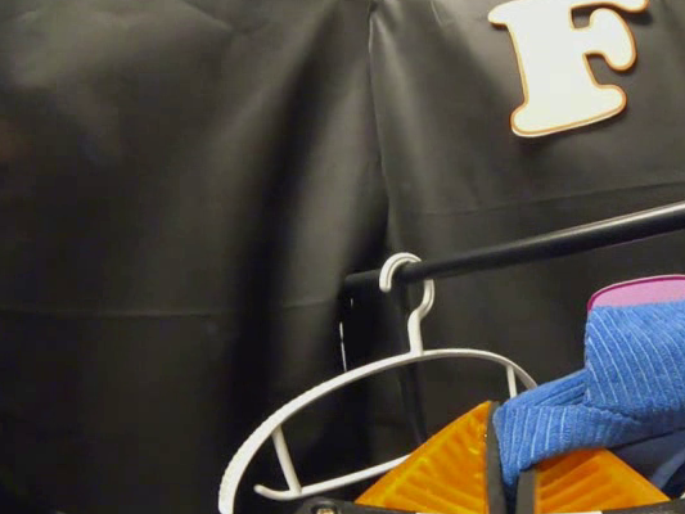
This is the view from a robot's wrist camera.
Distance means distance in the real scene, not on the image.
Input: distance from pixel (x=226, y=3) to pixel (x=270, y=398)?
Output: Just about 51.1 centimeters.
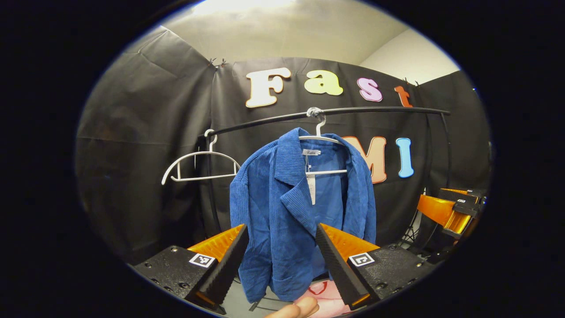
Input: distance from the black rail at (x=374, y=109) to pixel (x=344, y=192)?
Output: Just about 26.1 centimeters.
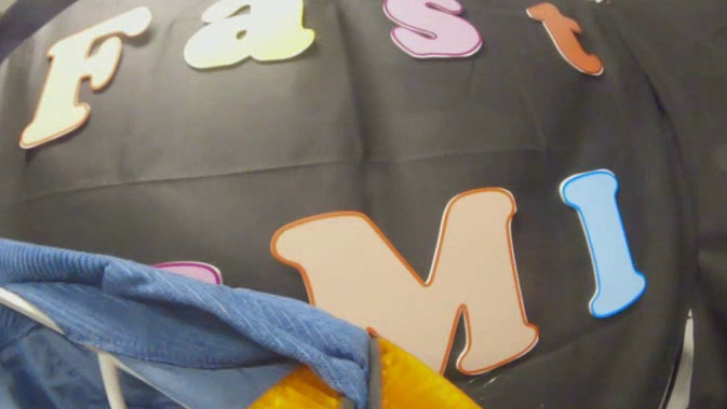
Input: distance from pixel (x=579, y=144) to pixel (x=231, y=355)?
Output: Just about 67.0 centimeters.
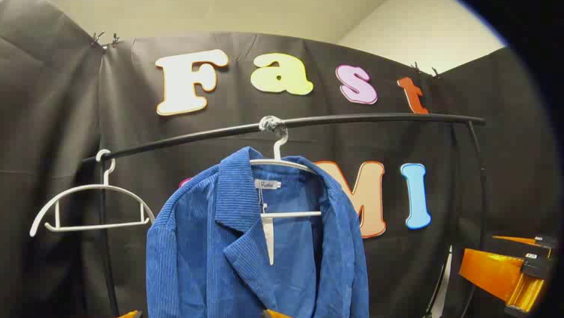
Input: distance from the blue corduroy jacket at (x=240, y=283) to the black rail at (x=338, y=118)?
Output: Just about 32.9 centimeters.
